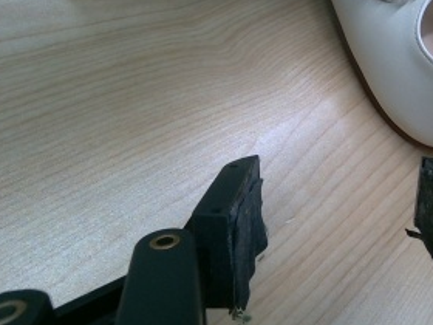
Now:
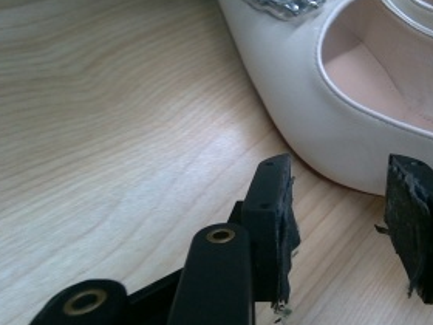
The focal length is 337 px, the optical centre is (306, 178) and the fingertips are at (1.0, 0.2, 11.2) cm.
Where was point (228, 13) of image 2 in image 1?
out of view
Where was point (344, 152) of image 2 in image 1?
out of view
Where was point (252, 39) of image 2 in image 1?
[359, 17]
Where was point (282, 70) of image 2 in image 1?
[384, 43]
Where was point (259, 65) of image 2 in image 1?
[362, 40]
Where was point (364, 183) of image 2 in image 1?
out of view
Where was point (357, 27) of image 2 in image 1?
out of view
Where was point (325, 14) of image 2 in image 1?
out of view
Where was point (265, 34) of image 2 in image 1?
[370, 13]
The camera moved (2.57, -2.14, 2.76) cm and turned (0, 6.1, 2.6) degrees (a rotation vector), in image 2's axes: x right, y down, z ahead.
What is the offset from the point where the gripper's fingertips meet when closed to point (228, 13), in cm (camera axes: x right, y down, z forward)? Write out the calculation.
Same point in image 1: out of view, so can't triangulate
Estimated depth ≈ 13.9 cm
Right of the camera = (x - centre x) * depth / focal length = (228 - 306) * 13.9 / 337 = -3.2 cm
Down from the camera = (y - centre y) * depth / focal length = (13 - 178) * 13.9 / 337 = -6.8 cm
Offset = (right, down, depth) - fingertips = (-3.2, -6.8, 13.9) - (1.0, 0.2, 11.2) = (-4.2, -7.0, 2.7) cm
Would the fingertips close on that exact spot? no
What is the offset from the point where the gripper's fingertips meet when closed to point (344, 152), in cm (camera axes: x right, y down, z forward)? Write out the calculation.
Same point in image 1: out of view, so can't triangulate
Estimated depth ≈ 12.8 cm
Right of the camera = (x - centre x) * depth / focal length = (344 - 306) * 12.8 / 337 = 1.4 cm
Down from the camera = (y - centre y) * depth / focal length = (152 - 178) * 12.8 / 337 = -1.0 cm
Offset = (right, down, depth) - fingertips = (1.4, -1.0, 12.8) - (1.0, 0.2, 11.2) = (0.4, -1.2, 1.6) cm
Would the fingertips close on that exact spot? no
